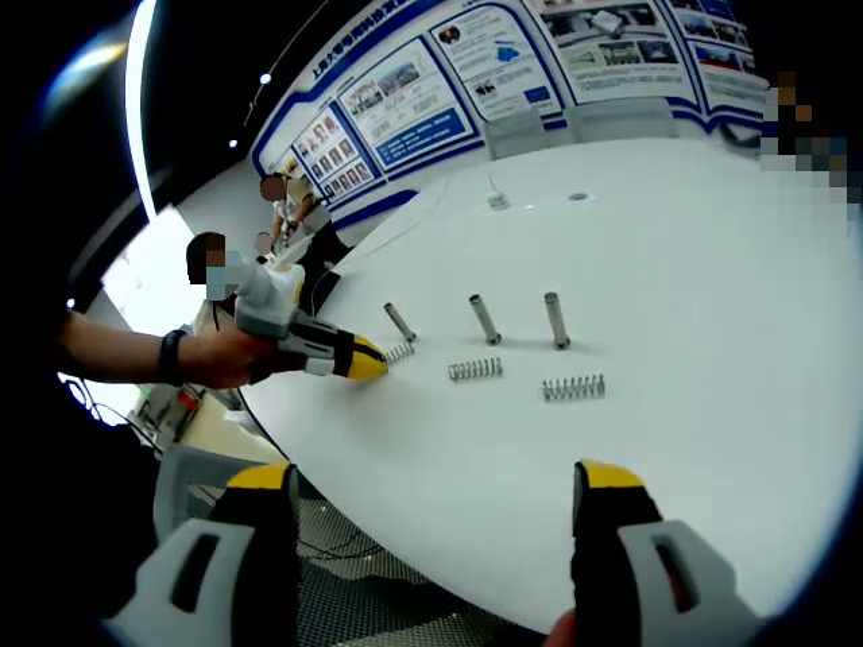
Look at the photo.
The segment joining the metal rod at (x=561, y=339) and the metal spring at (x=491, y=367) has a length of 72 millimetres.
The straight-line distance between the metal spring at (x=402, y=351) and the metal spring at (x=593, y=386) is 231 millimetres.
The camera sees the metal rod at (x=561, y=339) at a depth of 240 millimetres.
